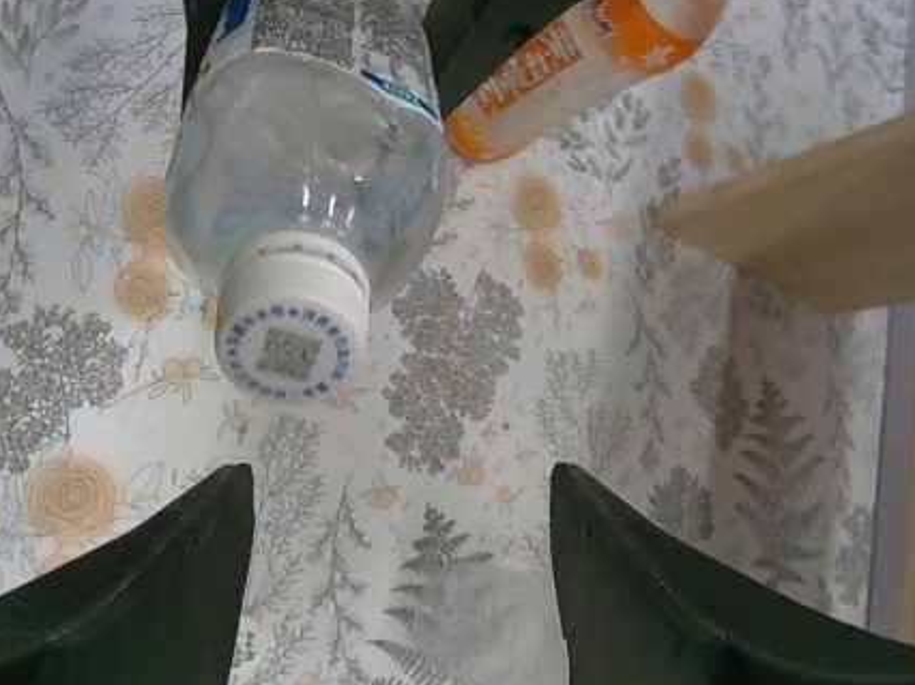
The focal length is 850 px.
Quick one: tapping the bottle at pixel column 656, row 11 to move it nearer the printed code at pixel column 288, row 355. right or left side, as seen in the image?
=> Right
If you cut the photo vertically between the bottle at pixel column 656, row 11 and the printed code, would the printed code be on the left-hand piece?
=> Yes
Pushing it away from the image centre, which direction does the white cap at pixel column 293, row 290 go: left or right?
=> Left
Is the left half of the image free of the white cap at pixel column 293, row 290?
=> No
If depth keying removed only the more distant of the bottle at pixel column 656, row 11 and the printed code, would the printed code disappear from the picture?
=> No
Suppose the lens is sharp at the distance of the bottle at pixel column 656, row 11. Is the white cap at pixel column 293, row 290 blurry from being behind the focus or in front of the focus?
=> In front of the focus
